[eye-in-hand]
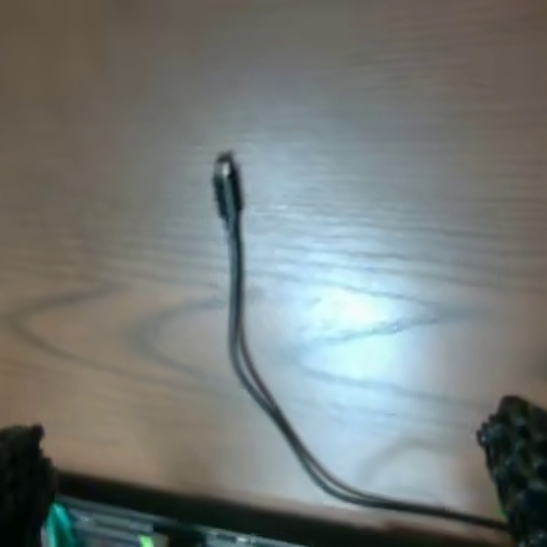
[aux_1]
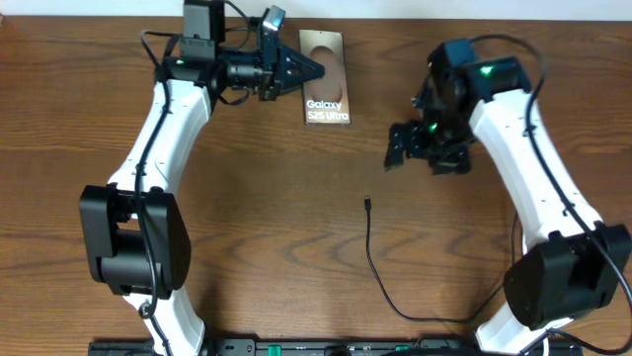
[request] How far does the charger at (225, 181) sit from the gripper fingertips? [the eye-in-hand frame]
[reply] Distance is 6.7 inches.
